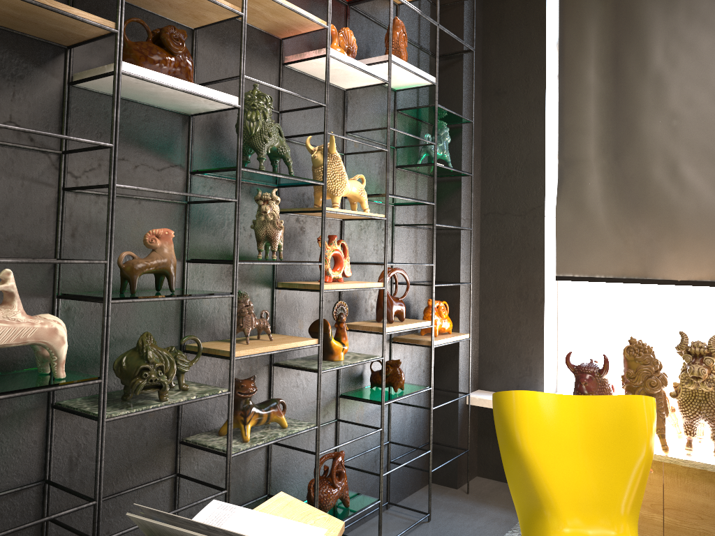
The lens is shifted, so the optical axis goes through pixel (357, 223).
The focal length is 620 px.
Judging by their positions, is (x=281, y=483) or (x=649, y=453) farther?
(x=281, y=483)

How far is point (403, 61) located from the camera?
10.4 feet

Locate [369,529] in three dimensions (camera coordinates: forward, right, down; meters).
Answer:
(3.23, 0.06, 1.60)

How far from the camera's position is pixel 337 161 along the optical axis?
9.10 ft

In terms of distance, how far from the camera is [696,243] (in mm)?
3390

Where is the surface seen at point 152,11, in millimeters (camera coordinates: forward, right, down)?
(2212, -734, -759)

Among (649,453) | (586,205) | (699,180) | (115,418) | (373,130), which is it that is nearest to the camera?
(115,418)

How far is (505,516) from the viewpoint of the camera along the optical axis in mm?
3434

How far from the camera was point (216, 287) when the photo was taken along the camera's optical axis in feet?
8.07

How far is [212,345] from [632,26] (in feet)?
9.91

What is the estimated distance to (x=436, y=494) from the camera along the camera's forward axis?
3.73 metres

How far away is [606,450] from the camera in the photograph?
7.98 feet

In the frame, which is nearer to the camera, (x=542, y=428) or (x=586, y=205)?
(x=542, y=428)

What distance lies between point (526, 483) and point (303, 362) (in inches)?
40.9

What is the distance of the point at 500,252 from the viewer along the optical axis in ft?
13.3

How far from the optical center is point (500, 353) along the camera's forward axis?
13.2ft

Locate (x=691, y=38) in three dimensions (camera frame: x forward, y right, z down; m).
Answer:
(3.47, 1.88, -1.04)

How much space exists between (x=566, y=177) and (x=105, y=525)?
3.07 metres

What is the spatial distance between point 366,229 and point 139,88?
161 cm

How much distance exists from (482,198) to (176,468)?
8.61 ft

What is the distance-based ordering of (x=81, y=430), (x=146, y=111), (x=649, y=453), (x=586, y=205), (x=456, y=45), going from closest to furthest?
(x=81, y=430) → (x=146, y=111) → (x=649, y=453) → (x=586, y=205) → (x=456, y=45)

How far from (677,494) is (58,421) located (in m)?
2.66

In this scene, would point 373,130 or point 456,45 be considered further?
point 456,45
